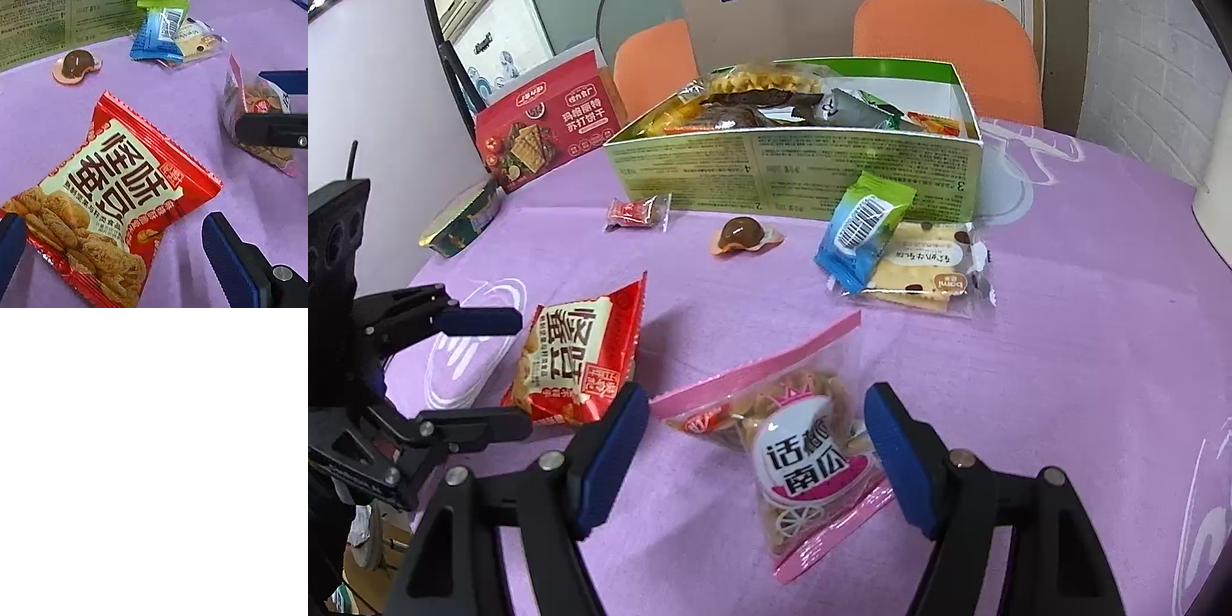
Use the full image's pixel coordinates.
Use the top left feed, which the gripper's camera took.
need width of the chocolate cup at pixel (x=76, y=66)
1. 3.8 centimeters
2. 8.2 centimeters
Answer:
1
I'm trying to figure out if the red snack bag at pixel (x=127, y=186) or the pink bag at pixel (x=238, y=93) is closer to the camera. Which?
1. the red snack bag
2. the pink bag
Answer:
1
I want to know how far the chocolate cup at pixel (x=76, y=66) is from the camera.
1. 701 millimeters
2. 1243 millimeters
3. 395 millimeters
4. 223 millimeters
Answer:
4
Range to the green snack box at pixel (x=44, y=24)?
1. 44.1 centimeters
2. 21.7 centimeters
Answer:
2
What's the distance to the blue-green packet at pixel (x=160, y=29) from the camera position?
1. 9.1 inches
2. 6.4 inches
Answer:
1
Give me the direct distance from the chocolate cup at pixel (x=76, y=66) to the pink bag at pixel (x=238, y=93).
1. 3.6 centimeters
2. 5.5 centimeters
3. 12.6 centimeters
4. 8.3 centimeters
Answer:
3
